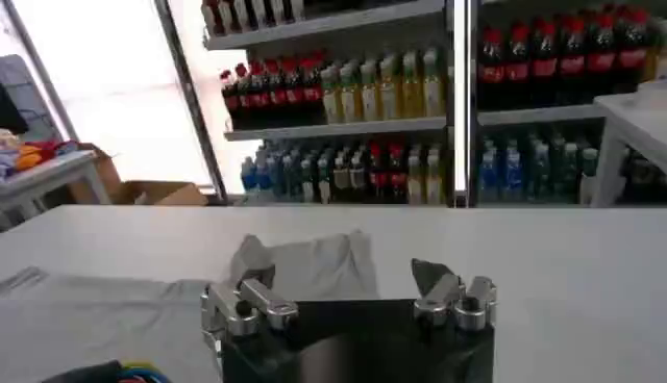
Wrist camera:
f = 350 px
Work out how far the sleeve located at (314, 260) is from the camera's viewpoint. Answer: The range from the camera to the sleeve located at (314, 260) is 43.5 centimetres.
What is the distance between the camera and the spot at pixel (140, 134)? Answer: The camera is separated from the spot at pixel (140, 134) by 246.7 centimetres.
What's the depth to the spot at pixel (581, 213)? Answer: The spot at pixel (581, 213) sits 43.7 centimetres from the camera.
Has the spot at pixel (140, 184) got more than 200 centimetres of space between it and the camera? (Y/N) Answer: Y.
